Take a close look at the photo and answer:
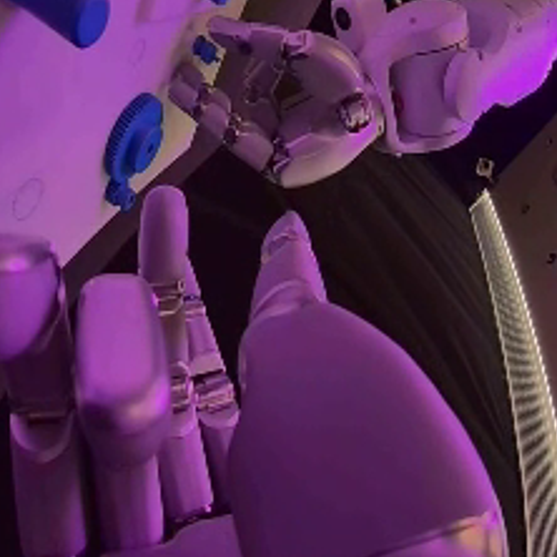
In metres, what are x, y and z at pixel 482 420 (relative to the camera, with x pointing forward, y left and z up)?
(1.271, -0.904, -0.484)

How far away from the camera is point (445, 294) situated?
1.565 metres

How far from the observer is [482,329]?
1704mm

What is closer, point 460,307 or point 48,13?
point 48,13

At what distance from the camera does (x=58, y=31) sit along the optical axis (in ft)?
0.259

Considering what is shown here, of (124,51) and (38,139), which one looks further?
(124,51)

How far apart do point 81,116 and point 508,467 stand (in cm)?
173.1

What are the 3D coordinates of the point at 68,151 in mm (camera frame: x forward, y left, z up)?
(177, 126, 64)

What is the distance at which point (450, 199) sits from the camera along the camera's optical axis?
8.023 feet

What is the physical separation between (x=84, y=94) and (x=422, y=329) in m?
1.334

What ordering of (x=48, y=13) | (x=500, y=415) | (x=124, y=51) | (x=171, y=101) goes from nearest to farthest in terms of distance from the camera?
(x=48, y=13)
(x=124, y=51)
(x=171, y=101)
(x=500, y=415)

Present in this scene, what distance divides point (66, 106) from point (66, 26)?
9.5 centimetres

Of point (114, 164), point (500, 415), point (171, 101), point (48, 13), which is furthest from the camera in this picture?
point (500, 415)

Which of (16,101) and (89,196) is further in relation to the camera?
(89,196)

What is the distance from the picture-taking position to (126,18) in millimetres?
160

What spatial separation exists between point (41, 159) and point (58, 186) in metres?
0.031

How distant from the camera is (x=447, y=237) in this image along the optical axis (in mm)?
1977

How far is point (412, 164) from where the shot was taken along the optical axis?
86.09 inches

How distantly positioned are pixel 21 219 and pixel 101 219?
0.114m

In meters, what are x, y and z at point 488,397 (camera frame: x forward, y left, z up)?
(1.392, -1.006, -0.440)

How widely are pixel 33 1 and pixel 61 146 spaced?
106mm

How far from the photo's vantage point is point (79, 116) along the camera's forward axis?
0.556ft

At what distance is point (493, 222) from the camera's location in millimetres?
2453
